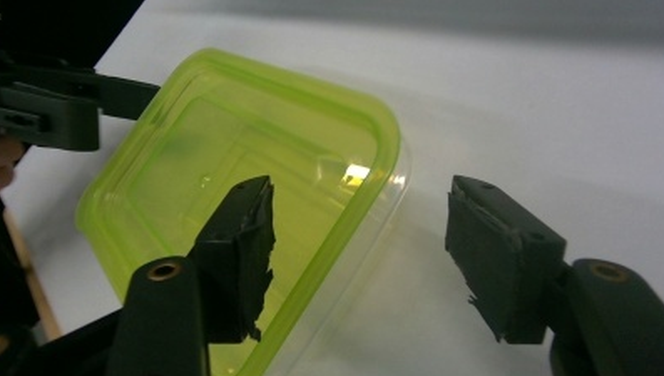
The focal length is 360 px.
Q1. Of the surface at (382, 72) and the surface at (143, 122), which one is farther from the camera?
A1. The surface at (143, 122)

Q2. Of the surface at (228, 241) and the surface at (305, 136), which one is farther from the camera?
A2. The surface at (305, 136)

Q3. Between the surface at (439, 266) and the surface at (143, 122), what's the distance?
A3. Approximately 192 mm

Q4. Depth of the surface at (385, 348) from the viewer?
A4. Approximately 137 mm

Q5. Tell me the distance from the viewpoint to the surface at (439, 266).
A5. Approximately 138 mm

